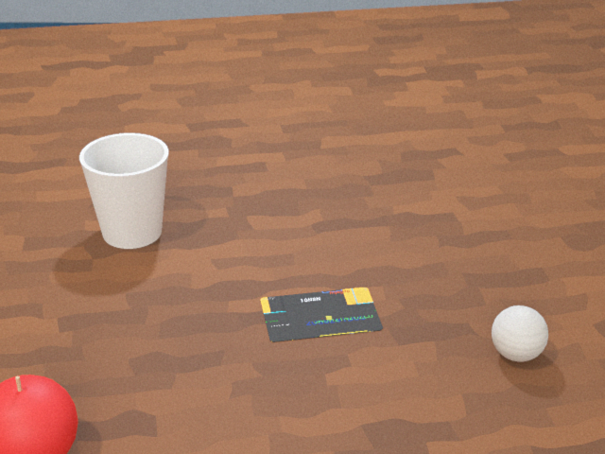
| the point at (110, 235) observed depth (cm) | 81 |
| the cup seen at (129, 194) distance from viewpoint (cm) | 78 |
| viewer distance to the ball seen at (520, 333) (cm) | 68 |
| distance camera to the card seen at (319, 314) (cm) | 74 |
| the point at (147, 317) observed depth (cm) | 74 |
| the point at (14, 368) distance from lens (cm) | 69 |
